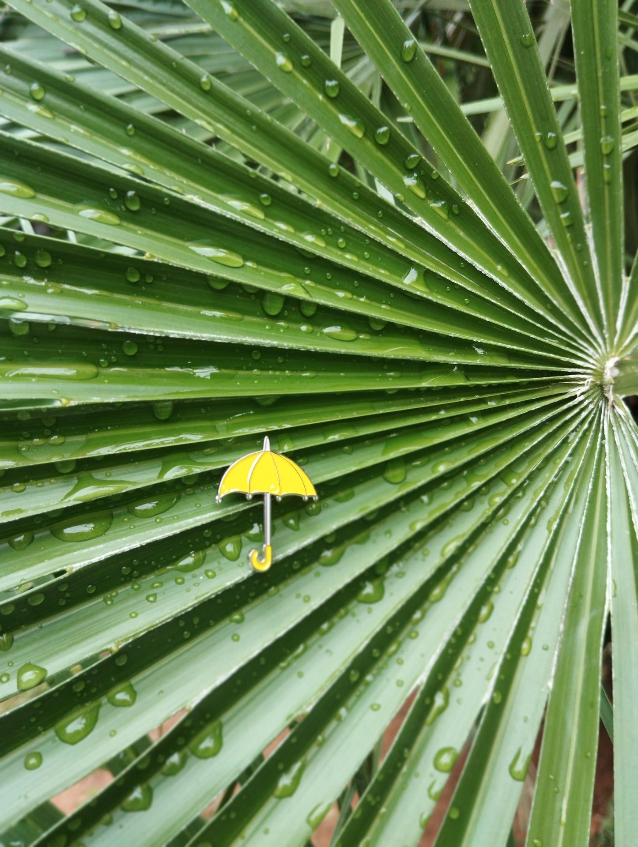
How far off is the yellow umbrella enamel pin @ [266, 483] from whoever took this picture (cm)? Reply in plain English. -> That's 14.9 cm.
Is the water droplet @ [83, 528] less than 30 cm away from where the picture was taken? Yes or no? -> yes
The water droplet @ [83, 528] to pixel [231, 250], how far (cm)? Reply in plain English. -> The distance is about 7.1 cm.
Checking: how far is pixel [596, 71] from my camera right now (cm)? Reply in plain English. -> Pixel [596, 71] sits about 15.5 cm away.
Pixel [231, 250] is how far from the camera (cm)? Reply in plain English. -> Close to 15.6 cm.
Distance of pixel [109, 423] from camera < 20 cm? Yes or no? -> yes
